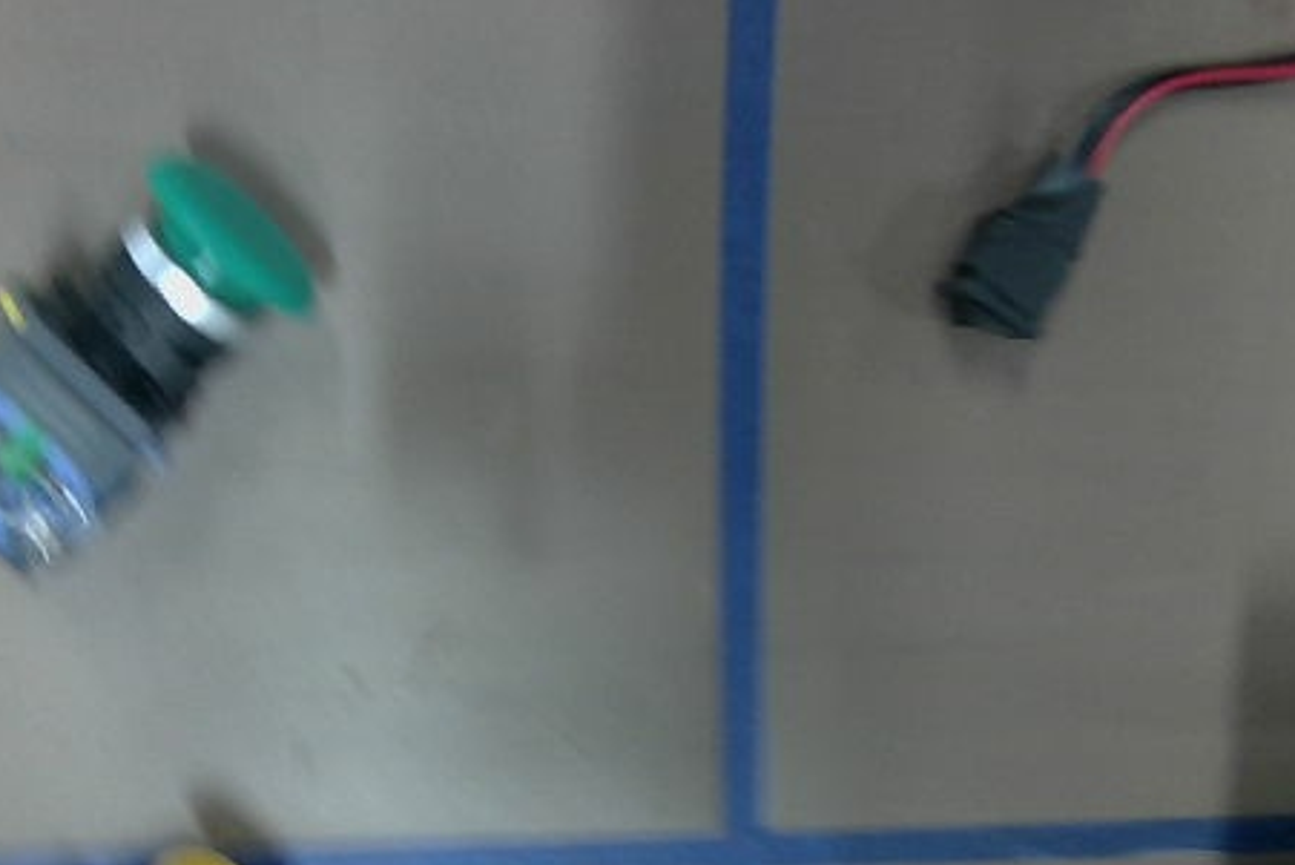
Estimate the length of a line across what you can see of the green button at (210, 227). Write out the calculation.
Actual size ≈ 3.7 cm
Opposite edges: (151, 168), (297, 315)
Apparent size = √((297 − 151)² + (315 − 168)²) = 207 px
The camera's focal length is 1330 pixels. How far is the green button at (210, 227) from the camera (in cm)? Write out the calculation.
Distance = focal length × actual size / apparent size = 1330 × 3.7 / 207 = 23.8 cm
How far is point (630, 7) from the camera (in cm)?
27.0
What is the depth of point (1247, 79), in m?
0.28
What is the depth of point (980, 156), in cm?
28.3
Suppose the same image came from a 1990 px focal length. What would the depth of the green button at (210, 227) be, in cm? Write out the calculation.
Distance = focal length × actual size / apparent size = 1990 × 3.7 / 207 = 35.6 cm
